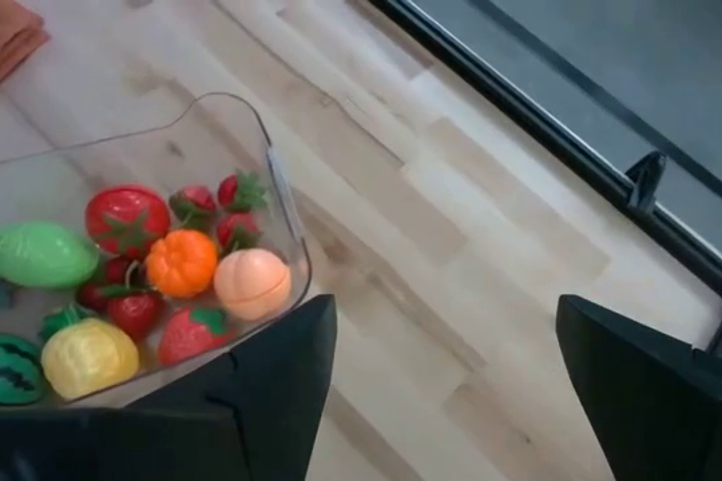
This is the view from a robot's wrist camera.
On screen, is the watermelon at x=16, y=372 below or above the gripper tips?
below
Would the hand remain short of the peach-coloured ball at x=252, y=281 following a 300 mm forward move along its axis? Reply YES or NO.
NO
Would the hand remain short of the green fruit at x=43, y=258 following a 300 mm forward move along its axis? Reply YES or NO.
NO
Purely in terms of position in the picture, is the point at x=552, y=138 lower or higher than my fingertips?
higher
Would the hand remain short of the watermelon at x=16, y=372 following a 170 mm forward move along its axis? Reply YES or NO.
NO
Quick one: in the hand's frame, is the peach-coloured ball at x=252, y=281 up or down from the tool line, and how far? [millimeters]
down: 81
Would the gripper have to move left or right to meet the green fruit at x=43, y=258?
left
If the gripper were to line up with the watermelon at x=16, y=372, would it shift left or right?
left
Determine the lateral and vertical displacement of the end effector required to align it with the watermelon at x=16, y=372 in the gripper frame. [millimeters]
left: 260, then down: 114
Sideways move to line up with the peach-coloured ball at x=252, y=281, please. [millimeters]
left: 130
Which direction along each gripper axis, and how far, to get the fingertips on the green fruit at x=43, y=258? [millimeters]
left: 273, then down: 62, then forward: 180
